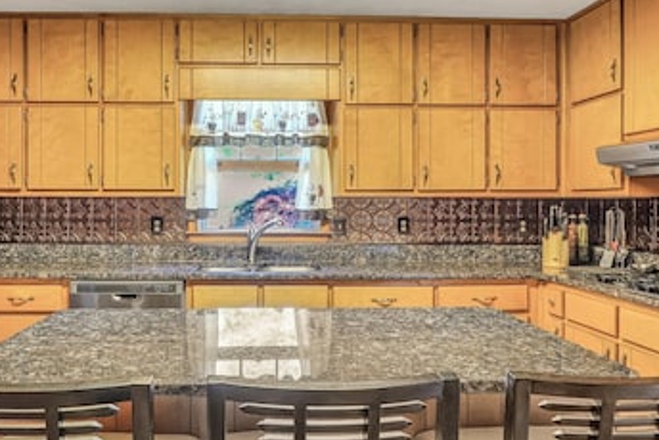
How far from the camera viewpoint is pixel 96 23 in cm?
382

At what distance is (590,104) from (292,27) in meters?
1.85

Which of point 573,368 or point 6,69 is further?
point 6,69

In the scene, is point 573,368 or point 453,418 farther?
point 573,368

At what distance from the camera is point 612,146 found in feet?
11.9

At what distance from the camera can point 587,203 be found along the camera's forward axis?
4416 millimetres

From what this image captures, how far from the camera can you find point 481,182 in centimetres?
414

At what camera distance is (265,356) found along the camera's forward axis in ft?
5.25

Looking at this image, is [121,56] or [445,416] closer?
[445,416]

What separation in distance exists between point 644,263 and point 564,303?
27.0 inches

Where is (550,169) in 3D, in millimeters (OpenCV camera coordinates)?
(1398, -325, 4190)

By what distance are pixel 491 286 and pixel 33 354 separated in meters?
2.81

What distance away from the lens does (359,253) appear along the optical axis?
4292 millimetres

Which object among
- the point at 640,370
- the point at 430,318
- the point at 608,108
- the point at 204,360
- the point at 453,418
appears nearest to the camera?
the point at 453,418

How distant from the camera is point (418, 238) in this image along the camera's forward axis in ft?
14.4

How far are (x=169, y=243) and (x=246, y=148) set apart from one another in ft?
2.69

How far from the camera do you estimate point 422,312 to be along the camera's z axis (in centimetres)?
229

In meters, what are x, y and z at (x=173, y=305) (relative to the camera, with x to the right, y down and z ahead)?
(-0.89, 0.49, 3.57)

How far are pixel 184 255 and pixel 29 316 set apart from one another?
103 cm

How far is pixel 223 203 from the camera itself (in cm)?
425

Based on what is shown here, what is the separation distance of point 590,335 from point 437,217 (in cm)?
136

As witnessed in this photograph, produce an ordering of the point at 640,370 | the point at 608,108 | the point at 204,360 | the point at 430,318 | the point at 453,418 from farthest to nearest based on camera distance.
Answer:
the point at 608,108 > the point at 640,370 > the point at 430,318 > the point at 204,360 > the point at 453,418

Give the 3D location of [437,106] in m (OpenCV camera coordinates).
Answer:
(0.67, -0.72, 4.09)
